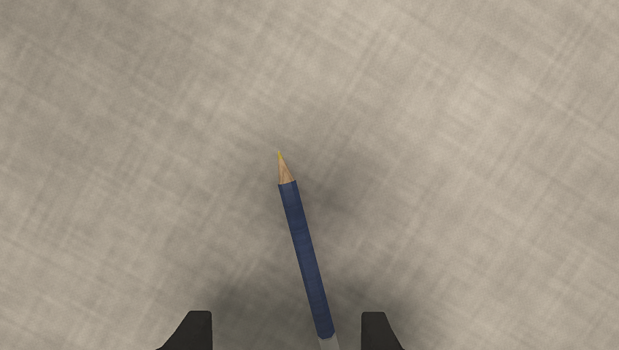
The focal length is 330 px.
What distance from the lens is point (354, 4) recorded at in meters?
0.177

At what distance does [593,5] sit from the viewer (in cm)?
17.9

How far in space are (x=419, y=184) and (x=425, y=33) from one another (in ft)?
0.273

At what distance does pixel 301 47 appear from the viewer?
179 mm

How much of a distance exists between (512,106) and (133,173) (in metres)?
0.218

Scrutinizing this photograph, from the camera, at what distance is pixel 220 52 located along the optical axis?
0.588ft

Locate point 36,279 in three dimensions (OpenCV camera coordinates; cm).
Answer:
(-16.0, 6.1, 19.1)

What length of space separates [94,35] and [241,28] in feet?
0.262

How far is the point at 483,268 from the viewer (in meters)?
0.193

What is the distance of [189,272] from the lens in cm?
19.1

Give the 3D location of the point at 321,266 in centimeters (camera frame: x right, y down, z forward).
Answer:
(0.7, 5.4, 19.2)

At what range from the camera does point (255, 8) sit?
0.581ft

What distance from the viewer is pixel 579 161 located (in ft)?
0.614

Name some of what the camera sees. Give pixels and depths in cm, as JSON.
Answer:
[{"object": "pencil", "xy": [306, 257], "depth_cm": 18.1}]

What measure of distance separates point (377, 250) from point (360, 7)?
0.449 feet
